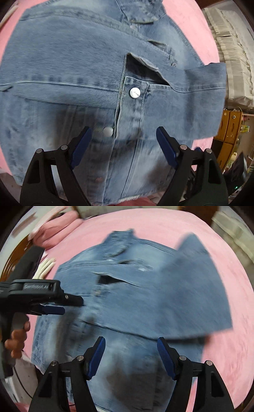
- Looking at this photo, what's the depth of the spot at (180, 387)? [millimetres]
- 42 mm.
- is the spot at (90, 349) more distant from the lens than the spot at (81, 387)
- Yes.
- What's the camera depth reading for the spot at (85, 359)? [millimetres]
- 71 mm.
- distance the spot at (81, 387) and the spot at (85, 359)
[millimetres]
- 30 mm.
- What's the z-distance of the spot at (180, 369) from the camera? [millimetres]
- 62 mm.
